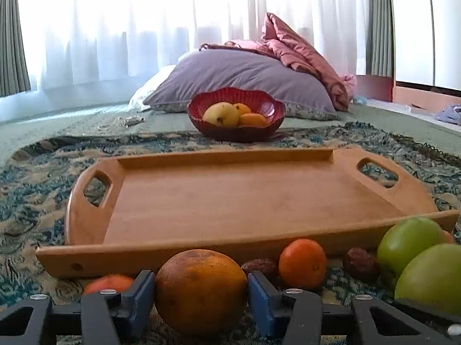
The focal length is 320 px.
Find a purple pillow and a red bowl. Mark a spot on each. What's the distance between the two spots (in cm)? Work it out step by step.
Purple pillow: pixel (205, 70), depth ~ 109.7 cm
Red bowl: pixel (260, 103), depth ~ 73.6 cm
Difference in the image plane ~ 26.9 cm
Depth difference = 109.7 - 73.6 = 36.1 cm
Total distance = sqrt(difference in the image plane**2 + depth difference**2) = sqrt(26.9**2 + 36.1**2) = 45.0 cm
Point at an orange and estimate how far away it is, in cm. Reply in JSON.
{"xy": [303, 261], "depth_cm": 20.0}
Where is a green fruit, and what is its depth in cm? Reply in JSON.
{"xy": [410, 236], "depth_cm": 18.2}
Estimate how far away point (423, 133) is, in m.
0.78
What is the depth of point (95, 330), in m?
0.07
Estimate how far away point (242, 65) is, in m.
1.08
